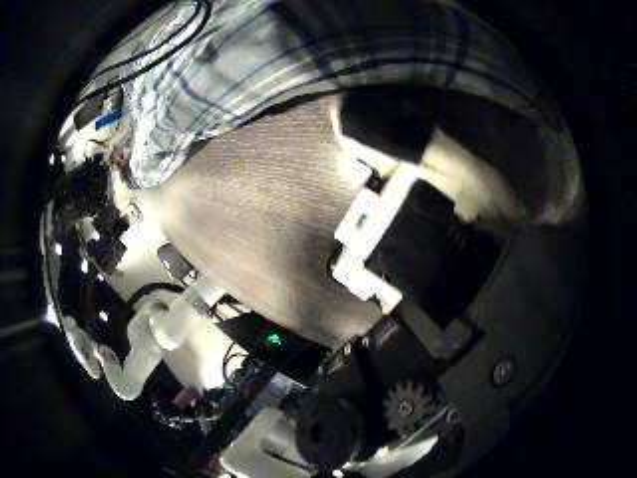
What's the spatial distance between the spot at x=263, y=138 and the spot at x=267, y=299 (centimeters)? approximately 18 cm
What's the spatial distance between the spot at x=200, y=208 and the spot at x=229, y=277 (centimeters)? approximately 12 cm
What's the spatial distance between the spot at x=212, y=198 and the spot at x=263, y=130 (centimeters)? approximately 8 cm
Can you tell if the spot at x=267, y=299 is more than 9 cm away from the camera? yes
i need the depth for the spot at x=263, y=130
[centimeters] approximately 6 cm
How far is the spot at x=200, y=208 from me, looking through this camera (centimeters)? approximately 13 cm
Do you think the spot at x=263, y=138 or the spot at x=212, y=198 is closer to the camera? the spot at x=263, y=138
